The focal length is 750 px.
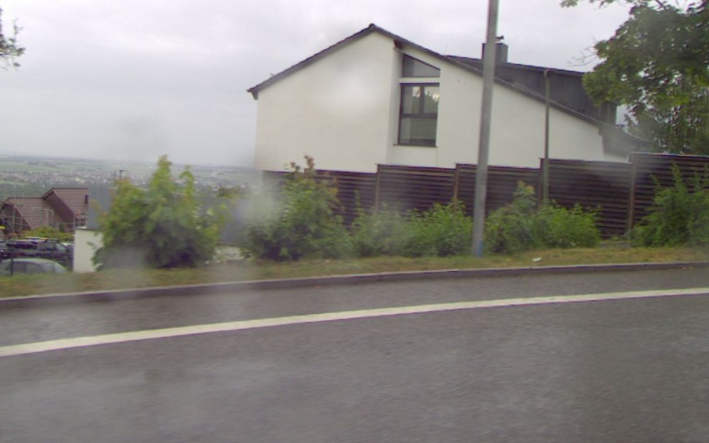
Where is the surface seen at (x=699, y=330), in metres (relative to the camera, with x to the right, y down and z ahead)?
(2.90, 0.88, 7.02)

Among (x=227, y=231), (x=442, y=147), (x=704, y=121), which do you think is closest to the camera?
(x=227, y=231)

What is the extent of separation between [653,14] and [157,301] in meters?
10.5

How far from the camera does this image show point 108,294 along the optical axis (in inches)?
278

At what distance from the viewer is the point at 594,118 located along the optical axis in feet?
80.4

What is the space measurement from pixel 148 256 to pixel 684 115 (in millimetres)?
48200

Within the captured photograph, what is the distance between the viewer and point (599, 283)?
29.6 feet

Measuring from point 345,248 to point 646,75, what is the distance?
10356 mm

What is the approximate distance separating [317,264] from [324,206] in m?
2.28

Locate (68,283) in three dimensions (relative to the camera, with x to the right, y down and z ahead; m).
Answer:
(-2.76, 0.59, 6.99)

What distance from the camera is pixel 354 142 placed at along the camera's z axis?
89.7 ft

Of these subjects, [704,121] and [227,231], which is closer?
[227,231]

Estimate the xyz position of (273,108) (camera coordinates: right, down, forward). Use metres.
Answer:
(-3.16, -4.18, 28.79)

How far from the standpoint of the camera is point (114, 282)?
7.16 metres

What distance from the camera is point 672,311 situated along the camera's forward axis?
7.67m

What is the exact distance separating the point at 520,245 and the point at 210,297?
530 cm

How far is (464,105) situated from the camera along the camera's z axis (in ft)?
85.9

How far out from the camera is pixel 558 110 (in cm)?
2496

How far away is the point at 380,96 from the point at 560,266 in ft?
57.2

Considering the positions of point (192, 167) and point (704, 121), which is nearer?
point (192, 167)

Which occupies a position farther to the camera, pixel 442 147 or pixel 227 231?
pixel 442 147

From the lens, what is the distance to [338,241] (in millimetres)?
10406

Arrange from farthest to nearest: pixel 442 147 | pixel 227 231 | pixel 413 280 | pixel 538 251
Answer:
pixel 442 147
pixel 538 251
pixel 227 231
pixel 413 280
